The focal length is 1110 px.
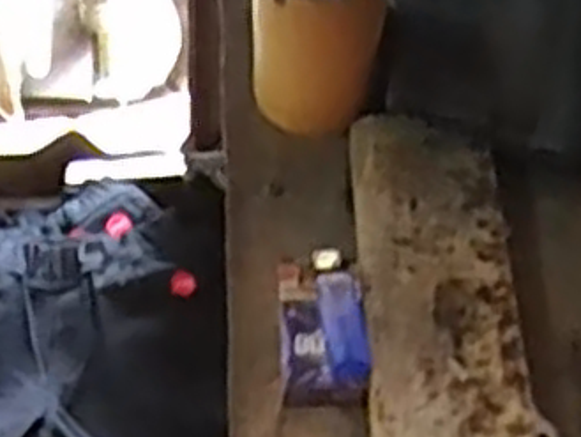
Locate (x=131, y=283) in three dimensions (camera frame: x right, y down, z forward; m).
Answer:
(-0.153, 0.063, 1.060)

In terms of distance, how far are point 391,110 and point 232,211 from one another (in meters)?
0.128

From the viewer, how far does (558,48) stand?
74.5cm

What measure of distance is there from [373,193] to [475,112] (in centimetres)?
9.1

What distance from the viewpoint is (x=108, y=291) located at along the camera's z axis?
105.8 cm

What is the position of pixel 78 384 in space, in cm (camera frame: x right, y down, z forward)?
(-20.0, 15.7, 103.8)

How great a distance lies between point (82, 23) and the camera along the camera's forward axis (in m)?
1.250

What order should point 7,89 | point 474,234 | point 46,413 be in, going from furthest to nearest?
point 7,89
point 46,413
point 474,234

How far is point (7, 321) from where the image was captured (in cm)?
107.8

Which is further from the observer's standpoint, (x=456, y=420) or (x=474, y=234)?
(x=474, y=234)

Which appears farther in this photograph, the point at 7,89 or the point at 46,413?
the point at 7,89

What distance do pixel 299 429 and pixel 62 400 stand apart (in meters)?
0.433

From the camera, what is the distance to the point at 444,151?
0.761m

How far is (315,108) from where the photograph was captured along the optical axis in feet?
2.521

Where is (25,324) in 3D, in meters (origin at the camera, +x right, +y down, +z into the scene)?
(-0.261, 0.104, 1.081)

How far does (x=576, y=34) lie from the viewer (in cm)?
74.1

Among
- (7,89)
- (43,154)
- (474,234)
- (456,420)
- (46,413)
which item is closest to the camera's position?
(456,420)

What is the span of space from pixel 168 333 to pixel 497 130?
415 millimetres

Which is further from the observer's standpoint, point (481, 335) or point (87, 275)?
point (87, 275)

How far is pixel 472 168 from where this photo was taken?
0.752 meters

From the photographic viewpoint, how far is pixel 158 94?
48.83 inches

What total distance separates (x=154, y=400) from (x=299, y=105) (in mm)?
381

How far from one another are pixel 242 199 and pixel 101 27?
581mm
